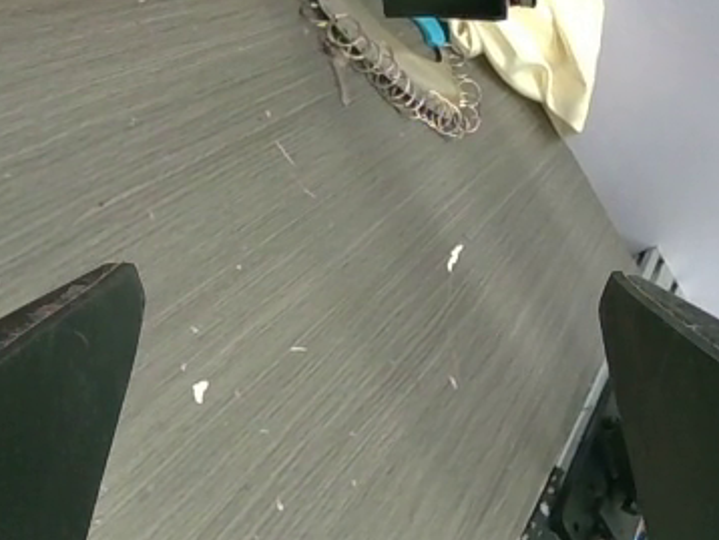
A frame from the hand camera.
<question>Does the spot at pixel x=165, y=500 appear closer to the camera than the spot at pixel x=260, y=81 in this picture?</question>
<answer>yes</answer>
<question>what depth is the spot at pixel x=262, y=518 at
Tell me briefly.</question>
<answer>Somewhere near 0.351m.</answer>
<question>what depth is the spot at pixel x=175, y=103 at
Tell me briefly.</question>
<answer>0.396m from the camera.</answer>
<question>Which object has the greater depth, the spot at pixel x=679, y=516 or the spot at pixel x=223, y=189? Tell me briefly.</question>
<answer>the spot at pixel x=223, y=189</answer>
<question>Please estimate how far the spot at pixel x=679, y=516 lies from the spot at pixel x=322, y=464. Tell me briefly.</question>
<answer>Around 0.286m.</answer>
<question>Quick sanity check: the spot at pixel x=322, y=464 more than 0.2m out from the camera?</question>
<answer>yes</answer>
